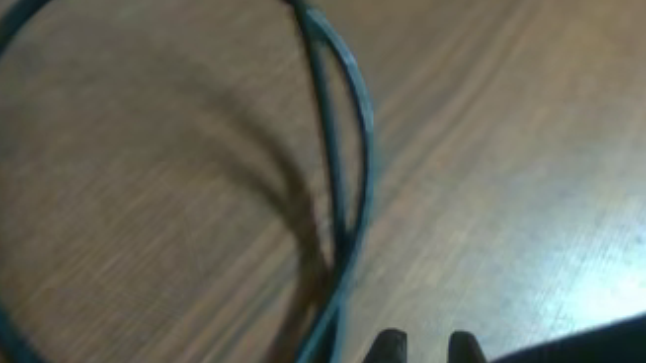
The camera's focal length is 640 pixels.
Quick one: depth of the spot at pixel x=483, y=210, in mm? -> The depth is 246 mm.
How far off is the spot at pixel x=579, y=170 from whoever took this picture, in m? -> Somewhere near 0.264 m.
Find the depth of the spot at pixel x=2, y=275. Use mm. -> Roughly 206 mm from the viewpoint.
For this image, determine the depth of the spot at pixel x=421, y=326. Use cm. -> It's roughly 22.1 cm from the lens.
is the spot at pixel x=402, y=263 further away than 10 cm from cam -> yes
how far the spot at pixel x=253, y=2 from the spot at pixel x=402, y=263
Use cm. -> Roughly 12.3 cm.
